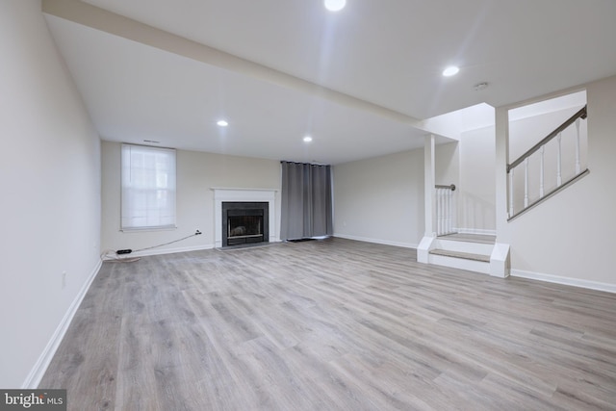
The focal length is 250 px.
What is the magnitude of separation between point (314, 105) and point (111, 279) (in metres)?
3.76

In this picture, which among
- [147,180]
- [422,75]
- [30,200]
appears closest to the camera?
[30,200]

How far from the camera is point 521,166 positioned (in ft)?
14.6

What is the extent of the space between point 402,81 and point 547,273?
3.19m

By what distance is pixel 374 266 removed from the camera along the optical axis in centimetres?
428

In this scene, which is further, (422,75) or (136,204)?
(136,204)

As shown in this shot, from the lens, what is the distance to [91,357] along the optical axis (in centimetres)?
175

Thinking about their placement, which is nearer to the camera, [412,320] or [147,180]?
[412,320]

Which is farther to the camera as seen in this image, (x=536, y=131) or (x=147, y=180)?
(x=147, y=180)

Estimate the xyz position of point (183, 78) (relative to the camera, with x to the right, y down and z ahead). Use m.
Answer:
(-1.28, -1.30, 2.55)

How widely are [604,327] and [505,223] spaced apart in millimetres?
1801

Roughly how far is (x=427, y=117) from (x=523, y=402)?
3.92m

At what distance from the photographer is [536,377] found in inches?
59.8

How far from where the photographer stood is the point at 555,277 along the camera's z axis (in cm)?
326

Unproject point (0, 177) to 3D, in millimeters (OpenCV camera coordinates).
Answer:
(-1406, -128, 1139)

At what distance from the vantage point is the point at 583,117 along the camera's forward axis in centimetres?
322

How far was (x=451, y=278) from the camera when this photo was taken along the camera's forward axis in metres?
3.52

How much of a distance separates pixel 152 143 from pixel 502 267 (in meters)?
6.56

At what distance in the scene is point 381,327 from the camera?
7.04ft

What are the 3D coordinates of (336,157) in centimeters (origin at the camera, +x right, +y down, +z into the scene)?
(78, -133, 686)

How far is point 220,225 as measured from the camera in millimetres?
6238

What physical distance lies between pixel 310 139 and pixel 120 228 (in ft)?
13.7

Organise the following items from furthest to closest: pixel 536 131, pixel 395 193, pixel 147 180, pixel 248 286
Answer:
pixel 395 193 > pixel 147 180 > pixel 536 131 > pixel 248 286
